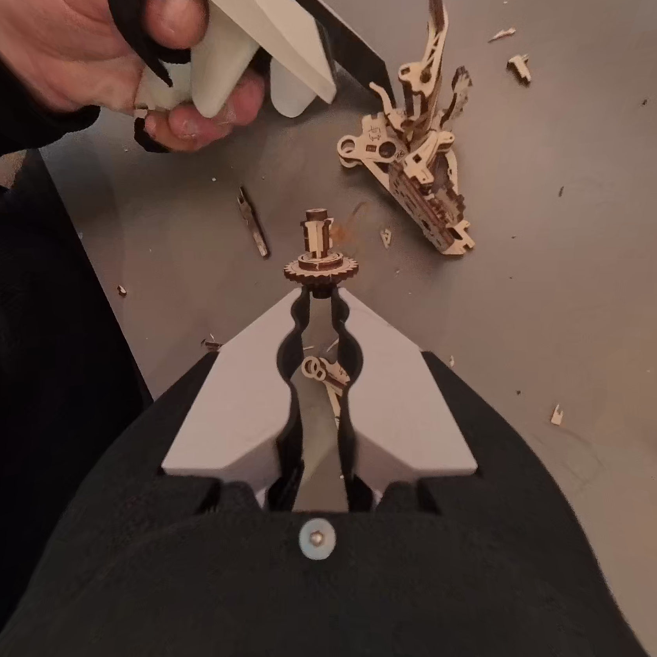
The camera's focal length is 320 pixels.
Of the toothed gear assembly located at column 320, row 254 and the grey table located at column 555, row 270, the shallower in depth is the toothed gear assembly.
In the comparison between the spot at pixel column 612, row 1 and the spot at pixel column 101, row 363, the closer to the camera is the spot at pixel column 612, row 1.
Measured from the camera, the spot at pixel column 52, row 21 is 144 mm away.
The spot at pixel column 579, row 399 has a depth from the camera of 158 mm.
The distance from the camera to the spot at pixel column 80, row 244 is 288 mm.
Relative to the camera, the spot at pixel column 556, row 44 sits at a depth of 164 mm.
